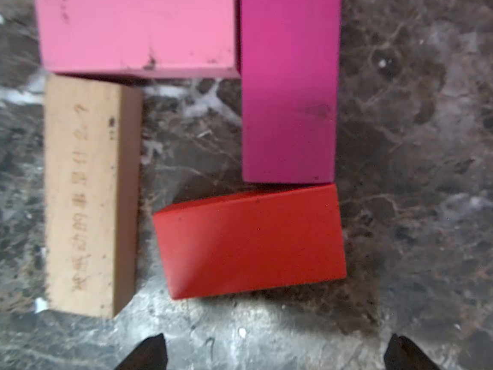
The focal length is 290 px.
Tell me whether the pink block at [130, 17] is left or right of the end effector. left
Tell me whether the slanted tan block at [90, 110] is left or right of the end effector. left
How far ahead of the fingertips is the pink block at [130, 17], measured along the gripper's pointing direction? 34 mm
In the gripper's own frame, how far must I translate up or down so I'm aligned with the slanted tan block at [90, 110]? up 67 mm
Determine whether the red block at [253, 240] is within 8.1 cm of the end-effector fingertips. yes
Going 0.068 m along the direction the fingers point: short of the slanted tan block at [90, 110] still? no
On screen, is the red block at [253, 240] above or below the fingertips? above
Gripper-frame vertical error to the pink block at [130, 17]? up 91 mm
